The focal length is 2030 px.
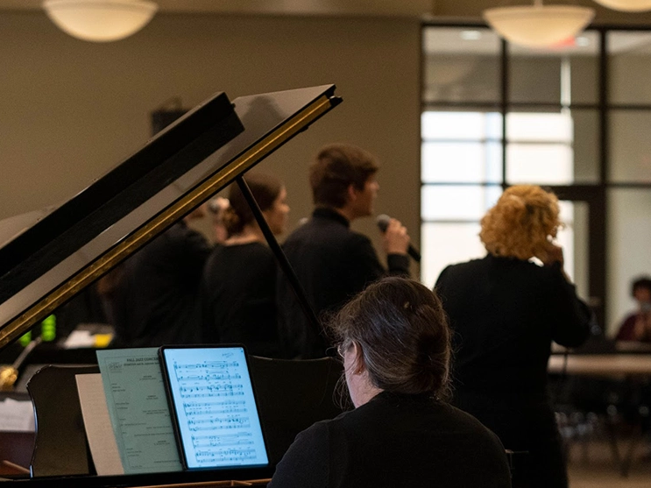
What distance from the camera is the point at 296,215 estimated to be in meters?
19.7

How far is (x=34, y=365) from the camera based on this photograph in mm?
9593

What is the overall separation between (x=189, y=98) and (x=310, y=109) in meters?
16.0

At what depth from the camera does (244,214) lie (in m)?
7.78

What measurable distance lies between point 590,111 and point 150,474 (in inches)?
676

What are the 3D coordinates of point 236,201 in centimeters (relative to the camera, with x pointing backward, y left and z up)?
(-772, 34, 16)

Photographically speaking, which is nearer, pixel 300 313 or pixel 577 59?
pixel 300 313

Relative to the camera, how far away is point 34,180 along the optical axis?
768 inches

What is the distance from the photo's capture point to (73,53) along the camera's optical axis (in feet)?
64.3

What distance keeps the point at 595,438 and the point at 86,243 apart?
14453 mm

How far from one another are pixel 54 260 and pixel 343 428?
0.74 meters

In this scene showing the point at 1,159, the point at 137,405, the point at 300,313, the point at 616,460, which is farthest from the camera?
the point at 1,159

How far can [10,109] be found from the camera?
64.1ft

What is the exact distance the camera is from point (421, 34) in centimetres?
2044

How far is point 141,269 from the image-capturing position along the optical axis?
8.66 m

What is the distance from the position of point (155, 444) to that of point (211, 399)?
210mm

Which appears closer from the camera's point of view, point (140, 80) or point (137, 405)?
point (137, 405)

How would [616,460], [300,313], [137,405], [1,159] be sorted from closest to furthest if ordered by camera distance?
1. [137,405]
2. [300,313]
3. [616,460]
4. [1,159]

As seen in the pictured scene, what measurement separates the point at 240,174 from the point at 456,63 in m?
17.1

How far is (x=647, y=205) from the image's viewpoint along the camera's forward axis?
2132 cm

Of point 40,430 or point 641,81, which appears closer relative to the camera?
point 40,430

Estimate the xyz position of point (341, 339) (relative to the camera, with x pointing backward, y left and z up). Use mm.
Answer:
(-3510, -27, -165)

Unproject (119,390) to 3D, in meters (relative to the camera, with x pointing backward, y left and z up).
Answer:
(-4.52, 0.46, -0.33)
